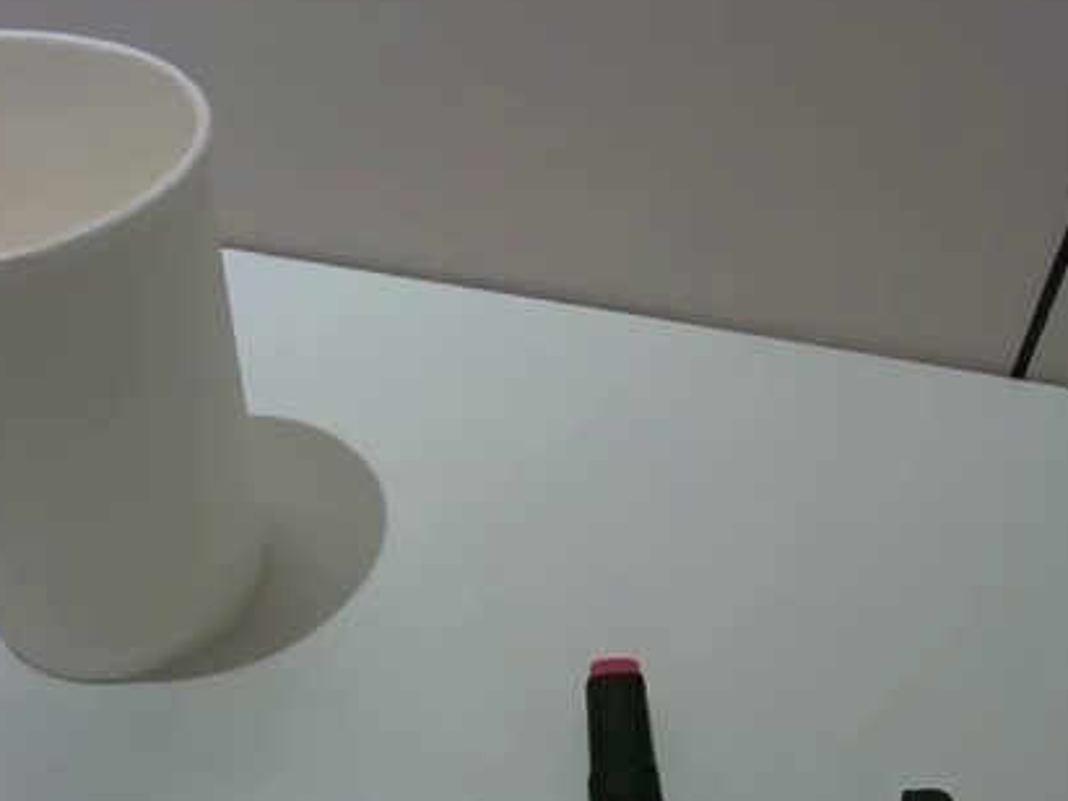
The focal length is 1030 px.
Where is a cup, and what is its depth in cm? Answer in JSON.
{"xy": [48, 360], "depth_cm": 17.1}
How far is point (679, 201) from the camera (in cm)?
32.0
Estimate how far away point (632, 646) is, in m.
0.257
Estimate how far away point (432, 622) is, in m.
0.258
